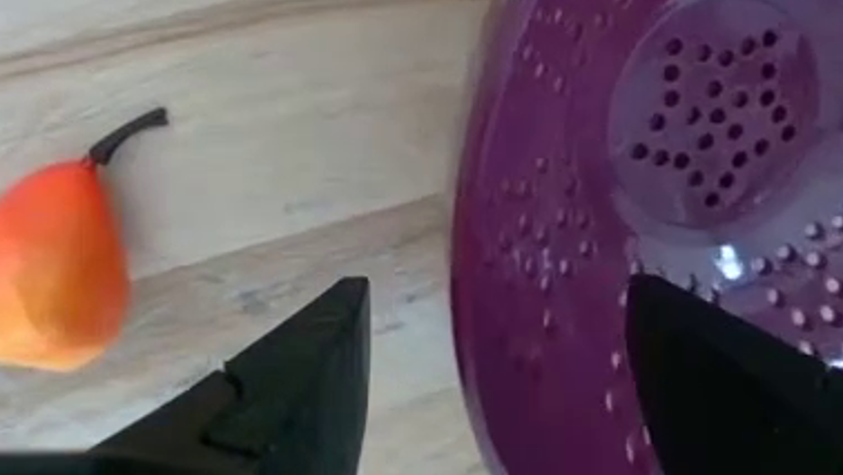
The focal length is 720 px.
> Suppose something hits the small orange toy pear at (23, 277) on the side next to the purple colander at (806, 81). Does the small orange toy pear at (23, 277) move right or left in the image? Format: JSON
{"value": "left"}
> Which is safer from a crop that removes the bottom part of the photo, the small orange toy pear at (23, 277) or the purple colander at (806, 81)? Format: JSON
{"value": "the purple colander"}
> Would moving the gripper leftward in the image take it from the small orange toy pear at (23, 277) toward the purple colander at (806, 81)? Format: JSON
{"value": "no"}
